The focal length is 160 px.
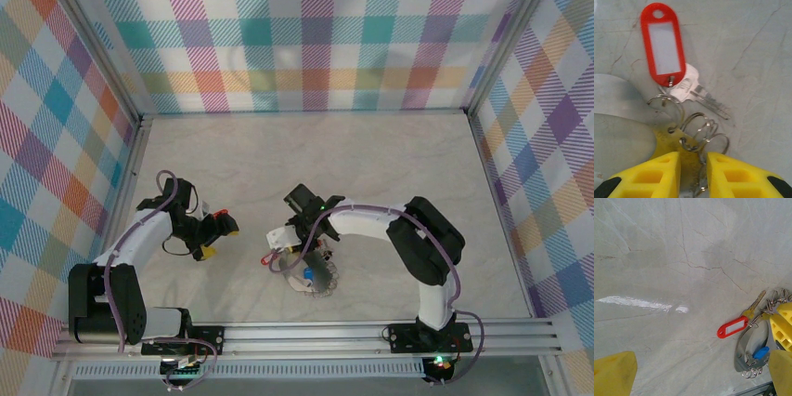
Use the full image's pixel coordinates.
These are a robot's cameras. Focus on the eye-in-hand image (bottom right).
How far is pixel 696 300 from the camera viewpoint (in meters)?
0.159

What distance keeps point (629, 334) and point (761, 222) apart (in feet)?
0.524

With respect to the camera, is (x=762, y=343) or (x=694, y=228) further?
(x=762, y=343)

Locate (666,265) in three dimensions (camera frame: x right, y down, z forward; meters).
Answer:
(-0.021, -0.024, 0.127)

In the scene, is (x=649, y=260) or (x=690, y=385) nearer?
(x=649, y=260)

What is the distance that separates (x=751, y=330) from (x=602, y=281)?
20.7 cm

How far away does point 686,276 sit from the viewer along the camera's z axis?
0.141 metres

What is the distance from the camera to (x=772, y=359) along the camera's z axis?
8.7 cm

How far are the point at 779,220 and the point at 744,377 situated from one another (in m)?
0.287

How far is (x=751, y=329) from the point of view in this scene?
238 mm

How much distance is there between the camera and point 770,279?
0.665 ft

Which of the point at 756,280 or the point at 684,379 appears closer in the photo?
the point at 756,280

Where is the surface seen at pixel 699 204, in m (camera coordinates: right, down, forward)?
(0.004, -0.067, 0.116)

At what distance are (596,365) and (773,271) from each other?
200mm

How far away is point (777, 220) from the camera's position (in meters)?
0.160

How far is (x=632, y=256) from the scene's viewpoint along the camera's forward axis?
4.43 inches

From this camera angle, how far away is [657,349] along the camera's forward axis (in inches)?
6.54
